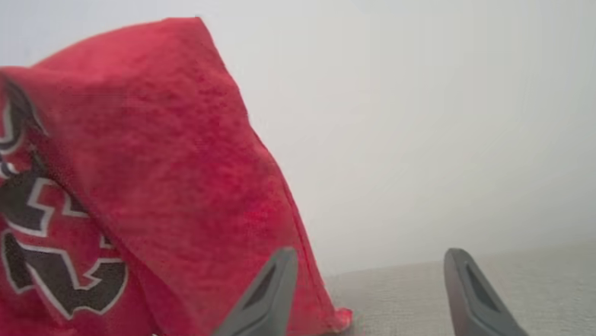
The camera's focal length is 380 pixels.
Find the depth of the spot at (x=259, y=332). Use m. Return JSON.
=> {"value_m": 0.079}
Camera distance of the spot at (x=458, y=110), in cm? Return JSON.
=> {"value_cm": 47.8}
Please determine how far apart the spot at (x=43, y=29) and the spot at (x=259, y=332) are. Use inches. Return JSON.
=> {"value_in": 25.7}
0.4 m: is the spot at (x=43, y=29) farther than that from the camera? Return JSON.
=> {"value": true}
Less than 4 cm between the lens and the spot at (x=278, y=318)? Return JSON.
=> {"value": false}
